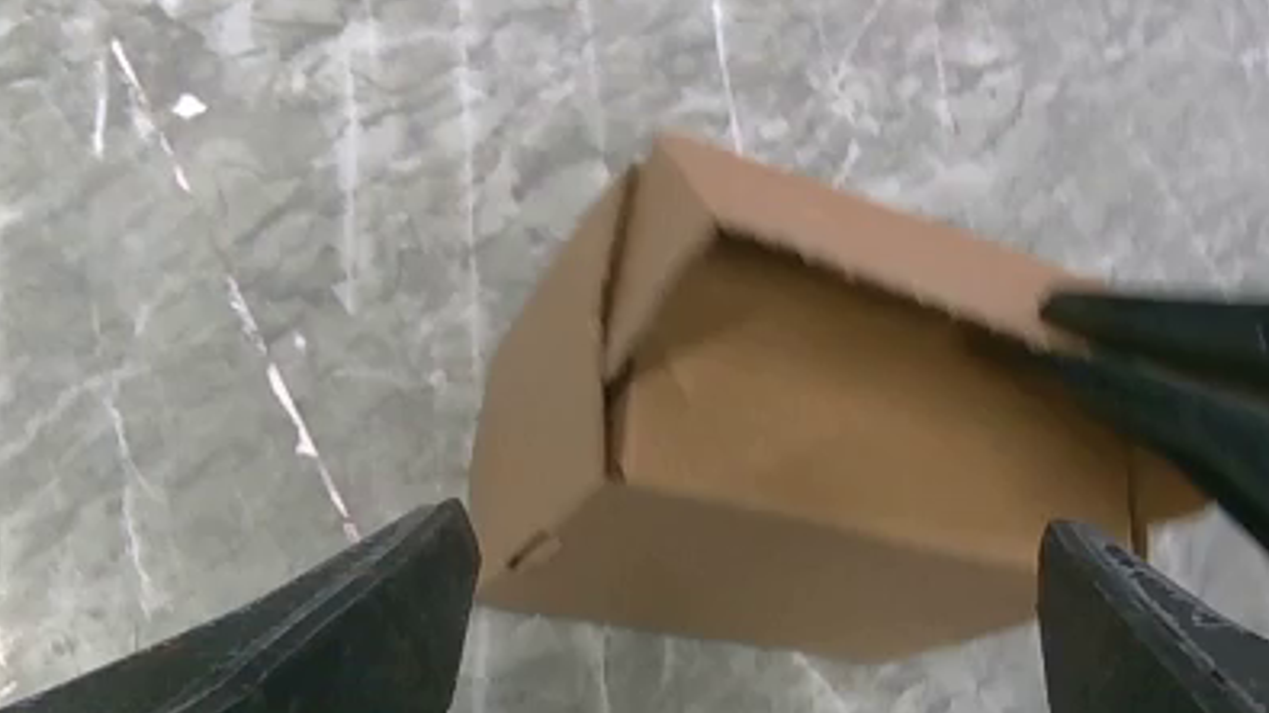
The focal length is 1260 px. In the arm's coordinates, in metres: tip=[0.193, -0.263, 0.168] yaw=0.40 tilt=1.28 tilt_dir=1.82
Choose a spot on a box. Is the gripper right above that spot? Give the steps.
Box: pixel (766, 431)
Where the gripper would land: (458, 690)
Error right in the picture ≈ 0.025 m
Error up in the picture ≈ 0.033 m
Picture right, in the arm's axes = (cos(yaw), sin(yaw)) = (cos(0.40), sin(0.40)) = (0.921, 0.389)
Picture up, in the arm's axes = (-sin(yaw), cos(yaw)) = (-0.389, 0.921)
Move = error right × picture right + error up × picture up = 0.025 × (0.921, 0.389) + 0.033 × (-0.389, 0.921) = (0.010, 0.040) m
New position = tip + move = (0.193, -0.263) + (0.010, 0.040) = (0.203, -0.223) m
Distance to move = √(0.010² + 0.040²) = 0.041 m
Lined up (within 0.02 m)? 0.041 ≥ 0.02, so no
